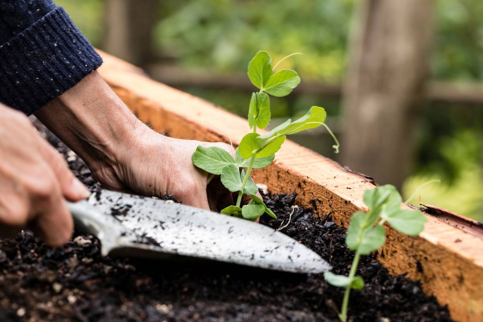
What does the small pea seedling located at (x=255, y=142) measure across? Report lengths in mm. Around 104 mm
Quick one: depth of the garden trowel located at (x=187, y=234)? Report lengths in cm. Around 53.5 cm
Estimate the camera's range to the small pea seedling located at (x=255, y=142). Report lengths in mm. Around 557 mm
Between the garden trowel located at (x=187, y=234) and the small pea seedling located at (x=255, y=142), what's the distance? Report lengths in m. Around 0.085 m
